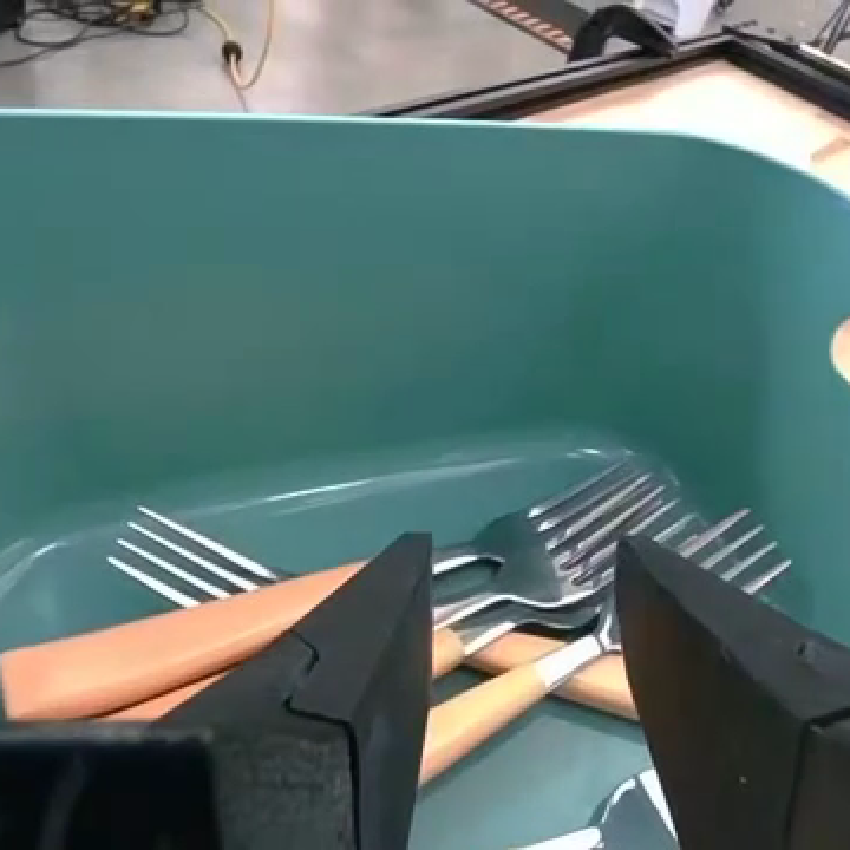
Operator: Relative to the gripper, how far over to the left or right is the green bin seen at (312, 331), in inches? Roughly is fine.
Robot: Left 2 in
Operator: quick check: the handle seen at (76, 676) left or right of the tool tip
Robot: Left
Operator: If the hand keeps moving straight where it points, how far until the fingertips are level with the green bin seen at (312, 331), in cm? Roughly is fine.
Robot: 15 cm
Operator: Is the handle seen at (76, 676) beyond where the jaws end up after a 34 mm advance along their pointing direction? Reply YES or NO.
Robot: YES
